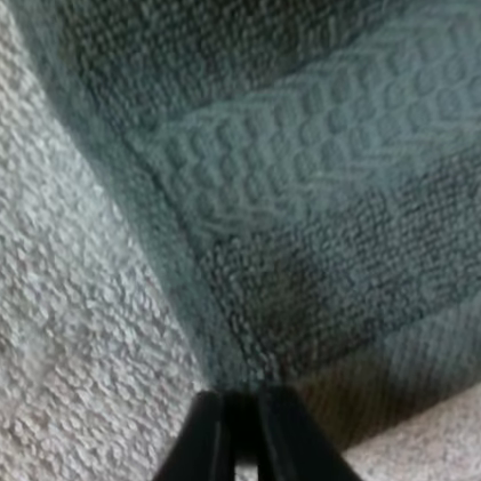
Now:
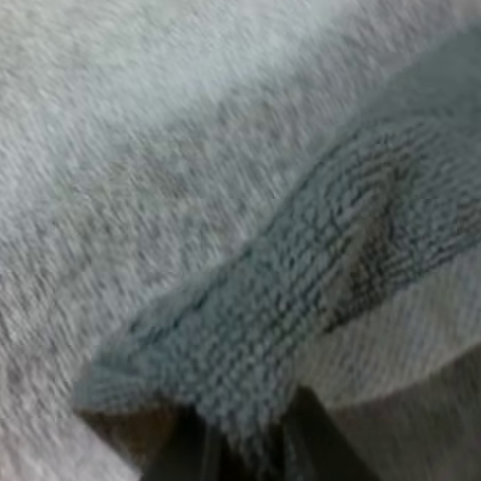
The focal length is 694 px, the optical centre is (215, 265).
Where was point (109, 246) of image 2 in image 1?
out of view
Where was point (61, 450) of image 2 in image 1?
out of view
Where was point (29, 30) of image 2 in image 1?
out of view
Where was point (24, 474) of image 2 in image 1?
out of view
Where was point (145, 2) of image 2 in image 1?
out of view
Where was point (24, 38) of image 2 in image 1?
out of view
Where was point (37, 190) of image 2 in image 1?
out of view
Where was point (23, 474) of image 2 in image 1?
out of view
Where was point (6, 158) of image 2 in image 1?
out of view
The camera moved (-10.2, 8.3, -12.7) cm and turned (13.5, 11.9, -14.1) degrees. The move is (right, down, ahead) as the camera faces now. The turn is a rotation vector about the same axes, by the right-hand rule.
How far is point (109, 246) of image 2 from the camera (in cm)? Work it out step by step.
Same point in image 1: out of view, so can't triangulate
Depth ≈ 21.4 cm
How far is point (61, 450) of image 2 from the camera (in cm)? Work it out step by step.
Same point in image 1: out of view, so can't triangulate
Depth ≈ 20.9 cm
